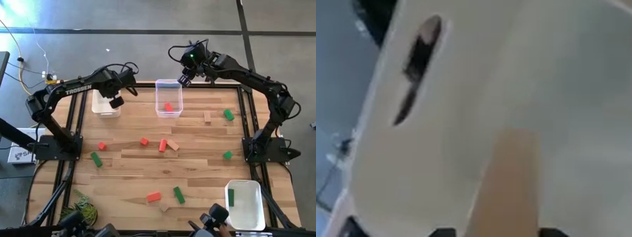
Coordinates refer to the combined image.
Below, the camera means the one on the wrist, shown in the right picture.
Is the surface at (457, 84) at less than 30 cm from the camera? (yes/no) yes
